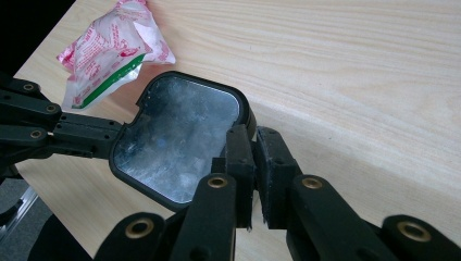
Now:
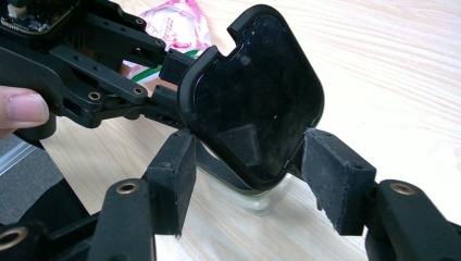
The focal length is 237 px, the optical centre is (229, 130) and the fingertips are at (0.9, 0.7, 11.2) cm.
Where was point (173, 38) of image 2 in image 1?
[123, 45]
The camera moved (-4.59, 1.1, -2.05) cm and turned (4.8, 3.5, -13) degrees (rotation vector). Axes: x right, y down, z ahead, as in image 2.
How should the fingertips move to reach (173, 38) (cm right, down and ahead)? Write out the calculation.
In image 1: (123, 45)
Lens distortion: small
Corrected for the turn = (123, 45) rotated by (-4.8, -3.5, 13) degrees = (129, 42)
Parallax in x = 129 - 173 = -44 px
Pixels from centre = 129 - 229 = -100 px
Depth = (focal length * move right - pixels from centre * move ahead) / parallax = (237 * (-4.59) - (-100) * (-2.05)) / (-44) = (-1087.83 - 205) / (-44) = -1292.83 / (-44) = 29.4 cm
Right of the camera = (x - centre x) * depth / focal length = (173 - 229) * 29.4 / 237 = -6.9 cm
Down from the camera = (y - centre y) * depth / focal length = (38 - 130) * 29.4 / 237 = -11.4 cm
From the fingertips = (right, down, depth) - fingertips = (-6.9, -11.4, 29.4) - (0.9, 0.7, 11.2) = (-7.8, -12.1, 18.2) cm
Is that point where the fingertips would close? no
